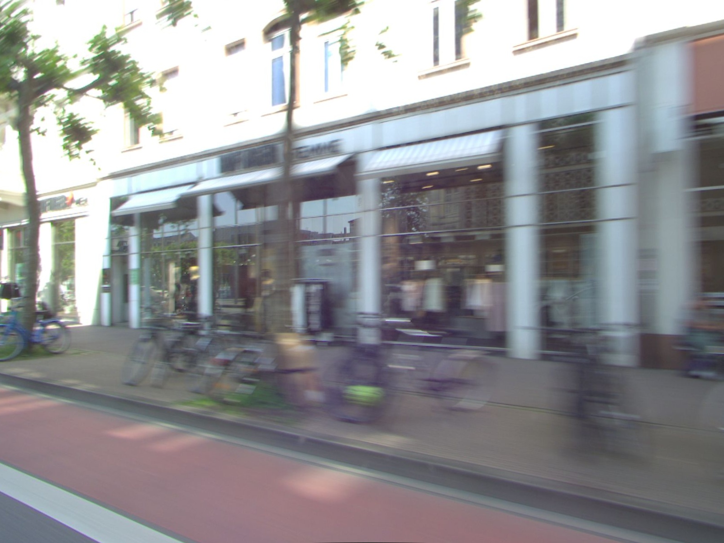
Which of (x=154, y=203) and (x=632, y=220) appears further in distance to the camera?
(x=154, y=203)

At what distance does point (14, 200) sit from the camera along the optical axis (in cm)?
1852

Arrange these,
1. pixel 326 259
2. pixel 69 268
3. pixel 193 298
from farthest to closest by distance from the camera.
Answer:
pixel 69 268 → pixel 193 298 → pixel 326 259

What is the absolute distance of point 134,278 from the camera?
15.1 meters

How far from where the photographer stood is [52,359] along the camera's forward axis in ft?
29.2

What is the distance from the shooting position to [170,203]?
12.8 meters

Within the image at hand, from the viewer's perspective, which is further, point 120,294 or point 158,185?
point 120,294

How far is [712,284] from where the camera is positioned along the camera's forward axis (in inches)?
455

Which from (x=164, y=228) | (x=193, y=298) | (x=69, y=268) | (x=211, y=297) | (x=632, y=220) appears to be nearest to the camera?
(x=632, y=220)

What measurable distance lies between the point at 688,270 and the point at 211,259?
1151cm

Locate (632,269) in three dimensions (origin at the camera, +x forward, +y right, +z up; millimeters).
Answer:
(7641, 4689, 23)

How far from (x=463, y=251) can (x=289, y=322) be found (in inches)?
566

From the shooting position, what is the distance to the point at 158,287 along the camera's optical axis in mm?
15361

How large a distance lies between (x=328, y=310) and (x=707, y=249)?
9.18m

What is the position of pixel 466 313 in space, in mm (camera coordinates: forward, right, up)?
(9812, 2316, -900)

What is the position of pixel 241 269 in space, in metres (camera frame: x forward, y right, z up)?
(13.11, -3.53, 0.06)

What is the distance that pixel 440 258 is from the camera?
64.7 ft

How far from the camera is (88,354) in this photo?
959cm

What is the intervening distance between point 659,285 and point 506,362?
290 centimetres

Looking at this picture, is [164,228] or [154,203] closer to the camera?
[154,203]

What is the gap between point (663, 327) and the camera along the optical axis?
7643 millimetres

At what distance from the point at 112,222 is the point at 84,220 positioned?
3.26 meters

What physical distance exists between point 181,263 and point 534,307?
1260 cm
